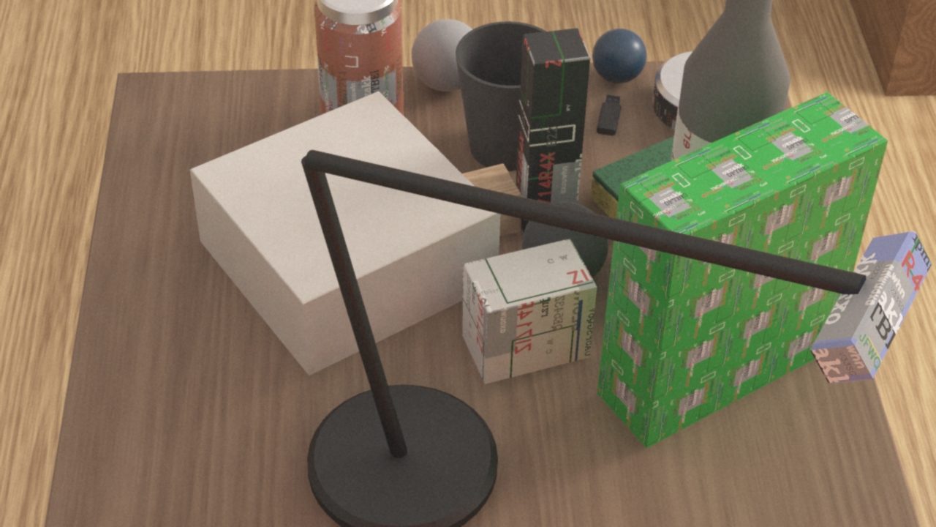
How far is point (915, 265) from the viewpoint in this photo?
811 millimetres

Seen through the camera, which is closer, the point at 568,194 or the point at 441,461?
the point at 441,461

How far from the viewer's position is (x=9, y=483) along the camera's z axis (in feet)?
6.55

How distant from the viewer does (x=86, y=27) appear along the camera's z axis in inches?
104.58

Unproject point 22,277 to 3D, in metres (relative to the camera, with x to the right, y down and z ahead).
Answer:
(-0.628, 0.019, 2.249)

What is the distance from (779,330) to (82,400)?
506 mm

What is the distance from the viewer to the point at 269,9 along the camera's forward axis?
2.70m

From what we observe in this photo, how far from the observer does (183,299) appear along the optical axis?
1235mm

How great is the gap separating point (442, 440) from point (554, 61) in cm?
28.7

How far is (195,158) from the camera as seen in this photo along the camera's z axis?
1.35 metres

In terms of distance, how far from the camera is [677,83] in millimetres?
1374

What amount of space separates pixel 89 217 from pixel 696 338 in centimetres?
144.7

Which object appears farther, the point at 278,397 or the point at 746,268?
the point at 278,397

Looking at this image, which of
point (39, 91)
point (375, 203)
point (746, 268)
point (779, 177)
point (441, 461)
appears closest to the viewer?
point (746, 268)

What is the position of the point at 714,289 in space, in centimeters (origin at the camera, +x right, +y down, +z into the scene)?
(16.3, 1.7, 105.2)

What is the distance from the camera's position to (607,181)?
129.1cm

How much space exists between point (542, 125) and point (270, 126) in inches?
11.23

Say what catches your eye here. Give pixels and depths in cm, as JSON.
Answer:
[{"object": "box", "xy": [724, 316], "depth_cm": 108.2}]
